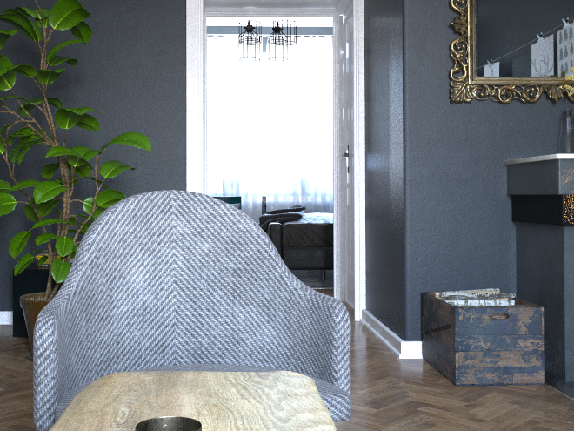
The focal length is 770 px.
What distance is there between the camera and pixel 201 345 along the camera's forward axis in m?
1.81

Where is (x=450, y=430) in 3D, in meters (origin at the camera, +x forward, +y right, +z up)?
(2.67, 0.55, -0.73)

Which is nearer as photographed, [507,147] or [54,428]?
[54,428]

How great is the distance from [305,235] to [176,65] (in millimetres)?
2407

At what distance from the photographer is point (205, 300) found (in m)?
1.82

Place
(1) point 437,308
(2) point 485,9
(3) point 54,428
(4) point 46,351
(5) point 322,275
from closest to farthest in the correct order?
(3) point 54,428 → (4) point 46,351 → (1) point 437,308 → (2) point 485,9 → (5) point 322,275

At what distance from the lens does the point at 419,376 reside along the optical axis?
3459 mm

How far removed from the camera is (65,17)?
3.68m

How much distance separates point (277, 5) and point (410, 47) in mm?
2161

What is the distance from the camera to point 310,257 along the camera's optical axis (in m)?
6.70

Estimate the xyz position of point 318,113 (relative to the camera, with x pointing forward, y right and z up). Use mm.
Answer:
(9464, 389, 1253)

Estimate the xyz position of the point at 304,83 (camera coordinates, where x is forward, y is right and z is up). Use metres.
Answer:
(9.50, 0.22, 1.64)

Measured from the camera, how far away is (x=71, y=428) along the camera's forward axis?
0.83 m

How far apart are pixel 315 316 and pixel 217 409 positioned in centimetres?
80

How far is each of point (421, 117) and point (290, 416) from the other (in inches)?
123

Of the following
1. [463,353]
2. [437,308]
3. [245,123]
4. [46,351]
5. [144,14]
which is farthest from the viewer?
[245,123]

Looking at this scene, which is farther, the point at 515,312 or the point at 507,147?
the point at 507,147

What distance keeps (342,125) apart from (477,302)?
105 inches

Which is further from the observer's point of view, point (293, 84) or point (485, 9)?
point (293, 84)

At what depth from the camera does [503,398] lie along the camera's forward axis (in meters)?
3.10

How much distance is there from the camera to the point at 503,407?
2960 mm

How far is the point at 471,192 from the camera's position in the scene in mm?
3871

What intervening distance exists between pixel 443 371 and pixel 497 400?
0.42 meters
